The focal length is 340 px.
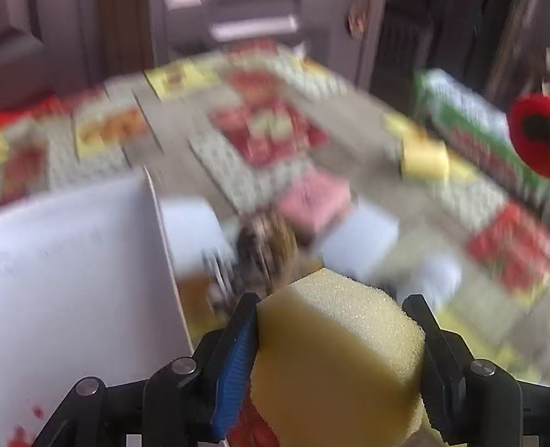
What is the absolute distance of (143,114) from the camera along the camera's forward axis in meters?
0.501

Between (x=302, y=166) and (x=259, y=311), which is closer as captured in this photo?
(x=259, y=311)

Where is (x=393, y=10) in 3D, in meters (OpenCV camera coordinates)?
(0.621, -1.213, 1.567)

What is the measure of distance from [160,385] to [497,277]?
344 mm

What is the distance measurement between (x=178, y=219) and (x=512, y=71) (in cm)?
181.3

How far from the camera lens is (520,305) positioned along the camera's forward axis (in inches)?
10.72

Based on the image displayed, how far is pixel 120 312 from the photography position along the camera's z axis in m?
0.270

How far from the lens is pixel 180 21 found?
76.2 cm

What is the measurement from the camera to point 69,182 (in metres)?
0.389

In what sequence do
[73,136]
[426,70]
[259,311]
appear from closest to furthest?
[259,311] → [73,136] → [426,70]

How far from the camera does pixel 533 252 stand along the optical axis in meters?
0.314

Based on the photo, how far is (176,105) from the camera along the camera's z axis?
0.520 meters

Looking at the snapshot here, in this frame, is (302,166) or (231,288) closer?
(231,288)

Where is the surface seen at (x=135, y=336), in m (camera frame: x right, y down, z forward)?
(-0.118, 0.091, 0.254)

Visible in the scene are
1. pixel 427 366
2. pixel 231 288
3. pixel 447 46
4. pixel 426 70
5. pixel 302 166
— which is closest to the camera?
pixel 427 366

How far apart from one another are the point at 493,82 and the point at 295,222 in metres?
1.627

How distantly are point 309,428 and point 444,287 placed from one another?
0.215 m

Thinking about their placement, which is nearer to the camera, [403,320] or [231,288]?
[403,320]

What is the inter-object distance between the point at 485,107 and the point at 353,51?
2.002 feet

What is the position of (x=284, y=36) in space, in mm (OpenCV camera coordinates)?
(11, -570, 929)

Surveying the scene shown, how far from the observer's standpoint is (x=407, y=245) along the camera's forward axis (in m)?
0.332

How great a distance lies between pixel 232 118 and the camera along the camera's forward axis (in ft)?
1.600

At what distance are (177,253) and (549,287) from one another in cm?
38.5
